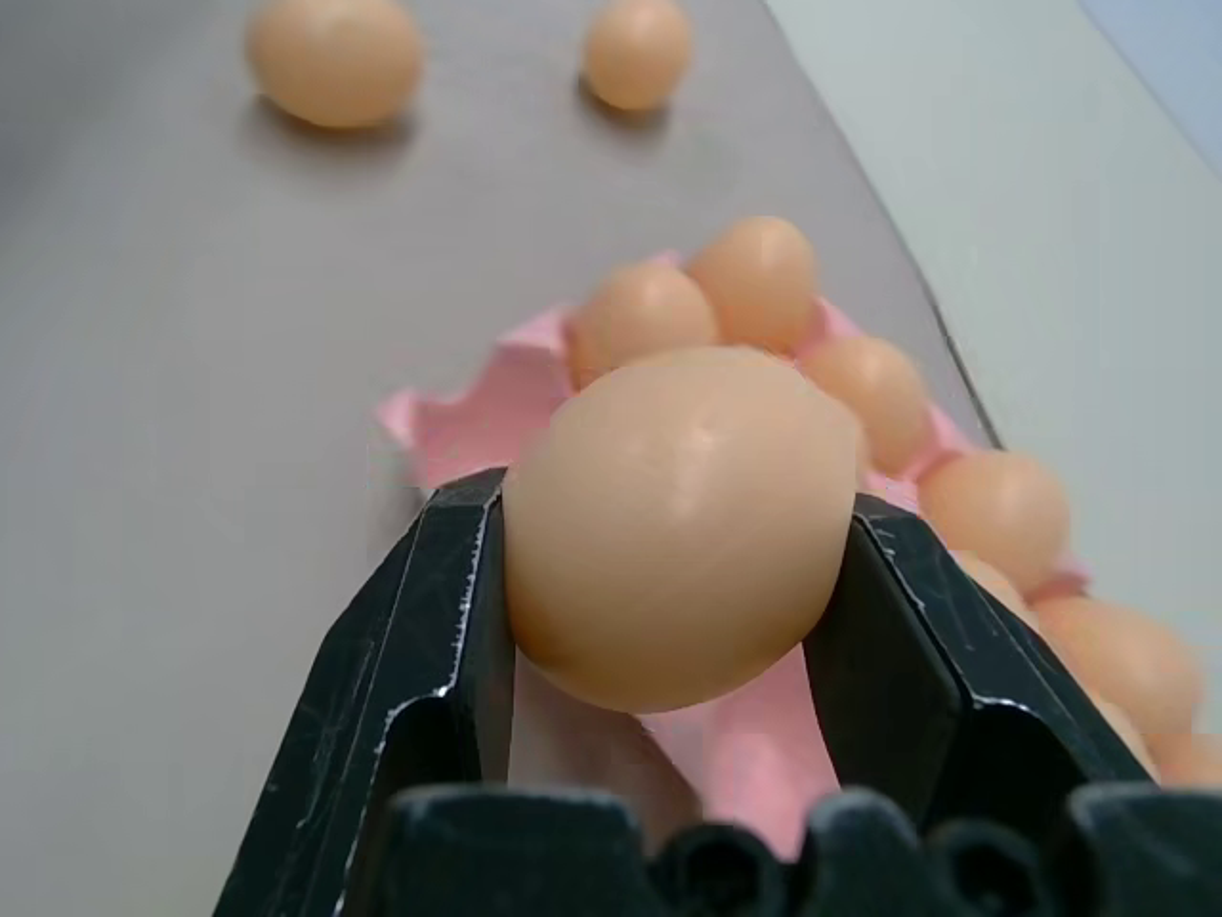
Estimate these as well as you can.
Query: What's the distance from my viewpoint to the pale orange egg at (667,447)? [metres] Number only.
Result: 0.08
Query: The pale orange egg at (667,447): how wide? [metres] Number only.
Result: 0.04
